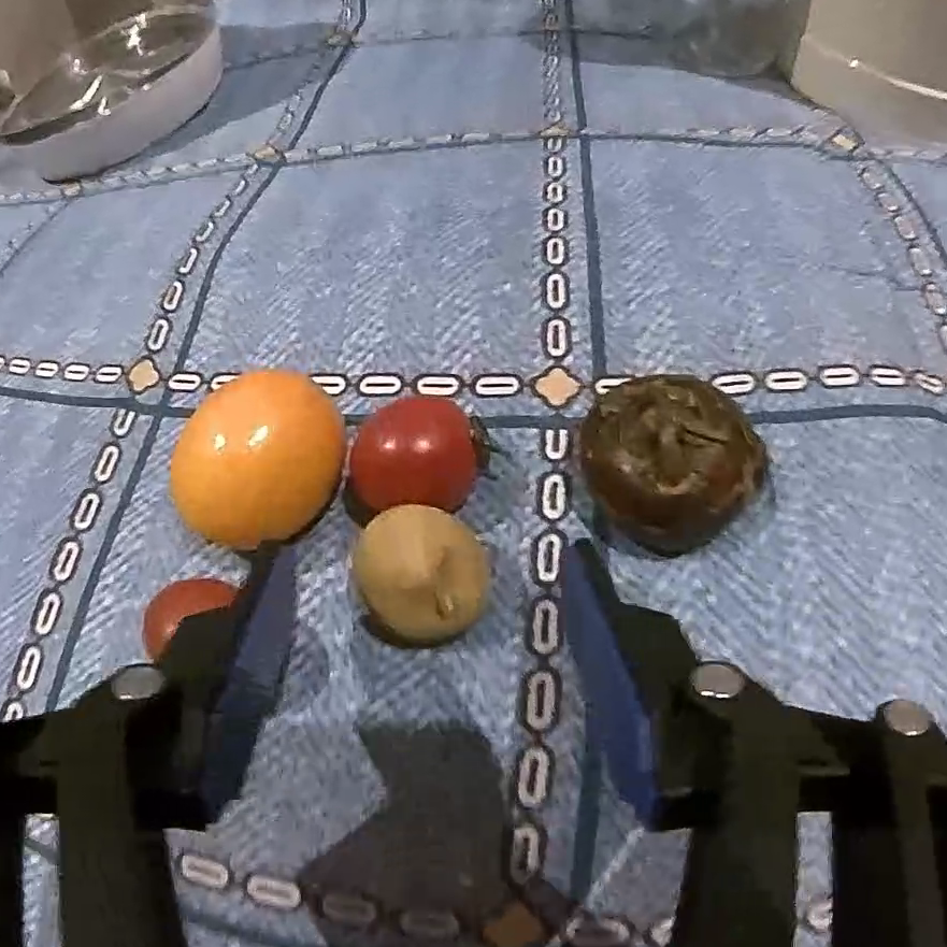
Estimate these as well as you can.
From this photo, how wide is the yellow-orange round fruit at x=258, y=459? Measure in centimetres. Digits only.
4.3

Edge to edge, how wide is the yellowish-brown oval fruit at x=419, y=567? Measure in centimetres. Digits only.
2.7

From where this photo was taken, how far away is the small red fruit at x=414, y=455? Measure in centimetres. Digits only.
14.0

